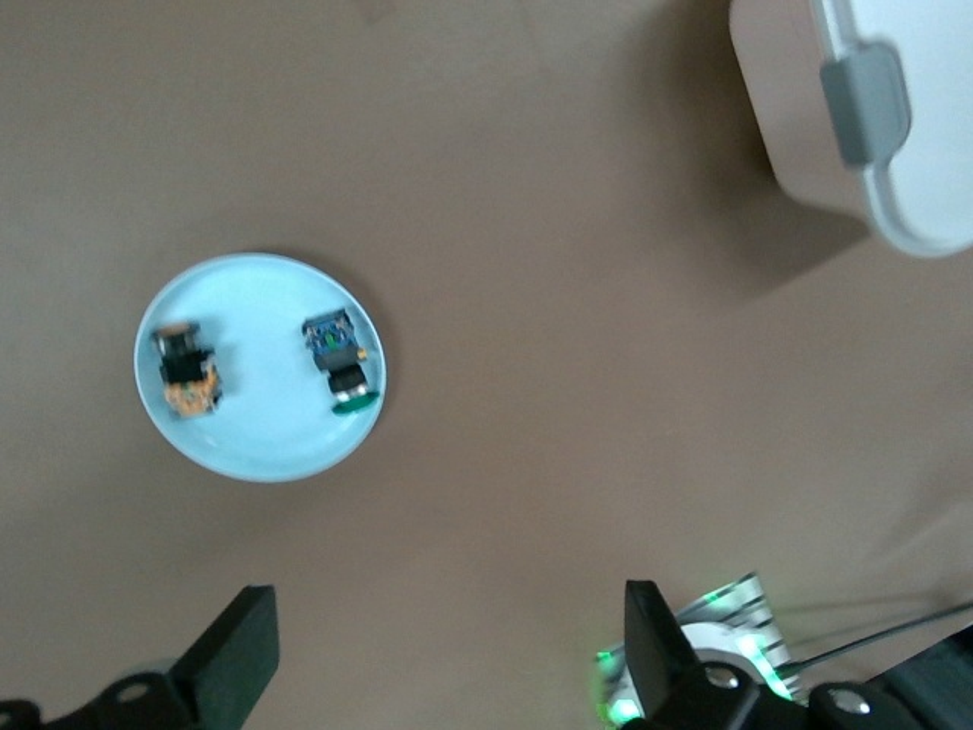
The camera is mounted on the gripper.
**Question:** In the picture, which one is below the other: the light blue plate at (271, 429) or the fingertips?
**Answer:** The fingertips appear below the light blue plate at (271, 429) in the picture.

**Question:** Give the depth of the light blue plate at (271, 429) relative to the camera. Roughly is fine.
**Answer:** It's 48 cm away.

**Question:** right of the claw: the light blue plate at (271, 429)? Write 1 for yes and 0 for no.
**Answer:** 0

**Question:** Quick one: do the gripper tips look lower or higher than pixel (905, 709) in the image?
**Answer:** In the image, the gripper tips appear higher than pixel (905, 709).

